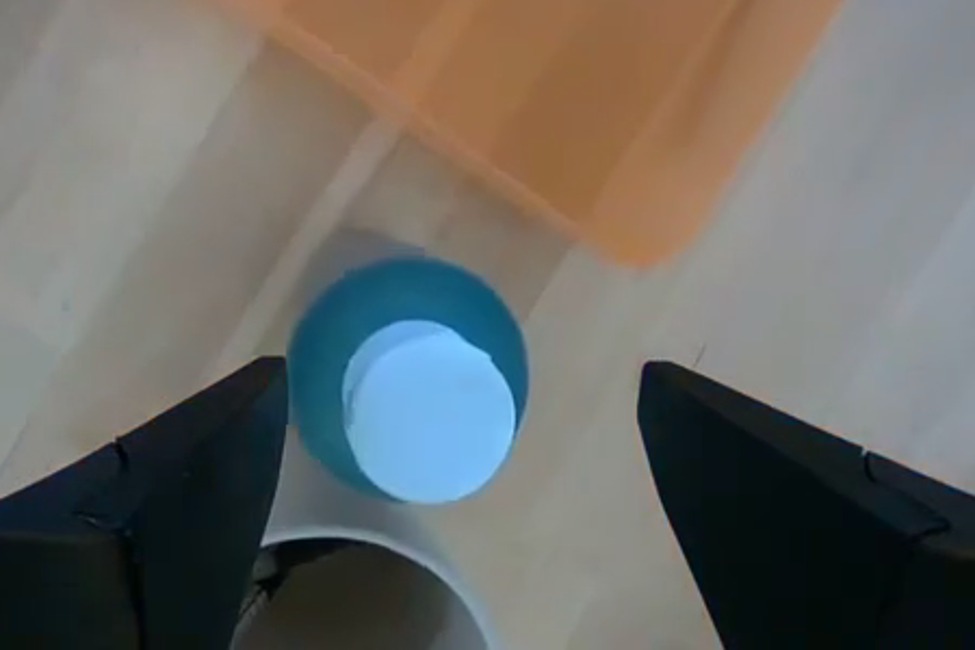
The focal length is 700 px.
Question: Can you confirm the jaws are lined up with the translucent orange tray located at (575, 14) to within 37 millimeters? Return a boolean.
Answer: False

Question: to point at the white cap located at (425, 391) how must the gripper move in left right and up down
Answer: Left 5 millimeters / down 1 millimeter

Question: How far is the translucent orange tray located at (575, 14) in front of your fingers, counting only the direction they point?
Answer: 190 millimeters

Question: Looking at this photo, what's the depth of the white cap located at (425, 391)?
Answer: 111 millimeters

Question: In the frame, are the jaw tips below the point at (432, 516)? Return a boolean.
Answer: False

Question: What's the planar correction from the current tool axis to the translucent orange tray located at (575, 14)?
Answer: Right 58 millimeters / up 55 millimeters

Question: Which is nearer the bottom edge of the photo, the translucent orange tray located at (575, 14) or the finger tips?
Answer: The finger tips

